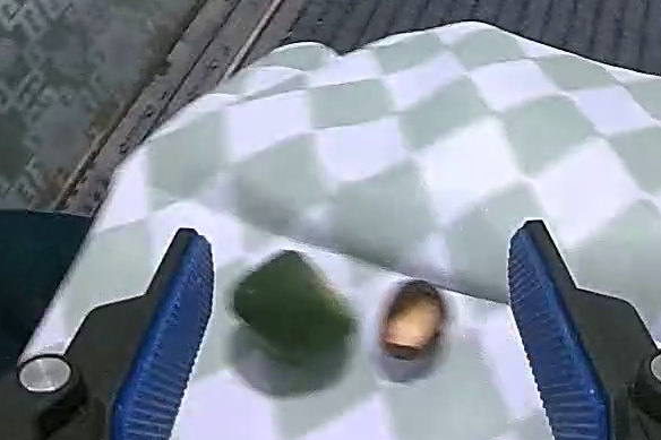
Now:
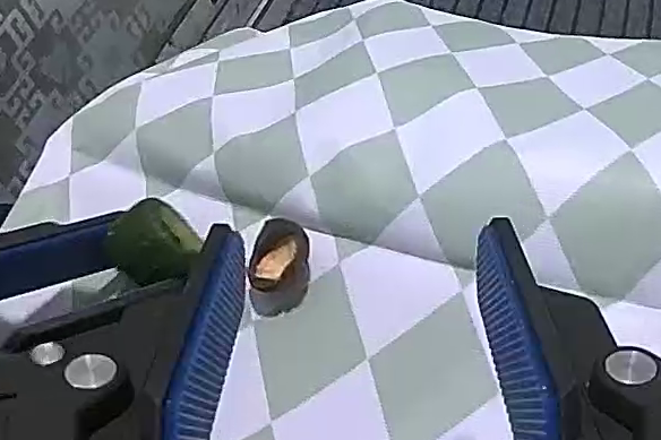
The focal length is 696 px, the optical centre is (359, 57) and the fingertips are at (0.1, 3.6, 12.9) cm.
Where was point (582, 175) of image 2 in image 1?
out of view
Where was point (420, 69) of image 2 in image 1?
[538, 111]
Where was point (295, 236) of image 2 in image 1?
[430, 297]
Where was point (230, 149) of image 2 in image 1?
[345, 197]
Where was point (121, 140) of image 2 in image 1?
[207, 178]
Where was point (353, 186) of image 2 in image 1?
[485, 243]
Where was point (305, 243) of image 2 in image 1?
[442, 306]
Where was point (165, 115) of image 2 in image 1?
[260, 152]
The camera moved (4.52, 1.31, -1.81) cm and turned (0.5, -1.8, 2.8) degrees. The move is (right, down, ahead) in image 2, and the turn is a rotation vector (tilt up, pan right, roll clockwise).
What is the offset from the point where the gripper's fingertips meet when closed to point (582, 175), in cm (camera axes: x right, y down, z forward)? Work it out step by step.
Same point in image 1: out of view, so can't triangulate
Estimated depth ≈ 17.7 cm
Right of the camera ≈ 5.9 cm
Down from the camera ≈ 3.2 cm
Offset = (right, down, depth) - fingertips = (5.9, 3.2, 17.7) - (0.1, 3.6, 12.9) = (5.8, -0.4, 4.8) cm
Between the fingers? no
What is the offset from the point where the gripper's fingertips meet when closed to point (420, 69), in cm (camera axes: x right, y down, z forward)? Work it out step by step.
Same point in image 1: (538, 111)
Lens distortion: small
With the camera's turn undone = (538, 111) rotated by (-0.5, 1.8, -2.8) degrees = (564, 108)
Disparity in x = 564 - 420 = 144 px
Pixels from centre = 564 - 359 = 205 px
Depth = (focal length × move right - pixels from centre × move ahead) / disparity = (696 × 4.52 - 205 × (-1.81)) / 144 = (3145.92 - (-371.05)) / 144 = 3516.97 / 144 = 24.4 cm
Right of the camera = (x - centre x) × depth / focal length = (420 - 359) × 24.4 / 696 = 2.1 cm
Down from the camera = (y - centre y) × depth / focal length = (69 - 57) × 24.4 / 696 = 0.4 cm
Offset = (right, down, depth) - fingertips = (2.1, 0.4, 24.4) - (0.1, 3.6, 12.9) = (2.0, -3.2, 11.5) cm
Between the fingers? no
